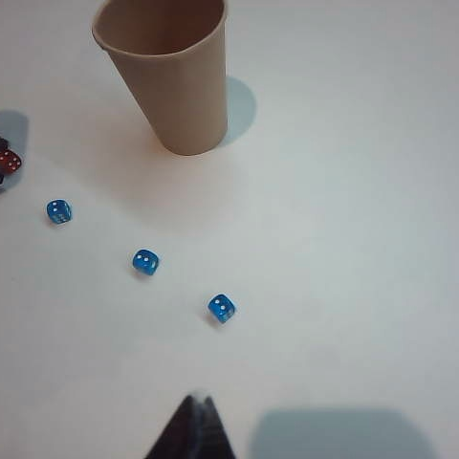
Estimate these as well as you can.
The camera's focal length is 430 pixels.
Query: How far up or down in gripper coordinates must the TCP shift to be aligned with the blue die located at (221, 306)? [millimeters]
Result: 82mm down
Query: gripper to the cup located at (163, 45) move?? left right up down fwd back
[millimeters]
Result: 46mm to the left / 34mm up / 245mm forward
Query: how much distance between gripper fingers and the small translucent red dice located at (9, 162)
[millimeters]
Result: 278mm
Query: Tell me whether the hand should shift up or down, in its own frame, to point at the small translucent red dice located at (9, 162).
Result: down
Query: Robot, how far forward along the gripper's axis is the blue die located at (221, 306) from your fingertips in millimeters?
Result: 121mm
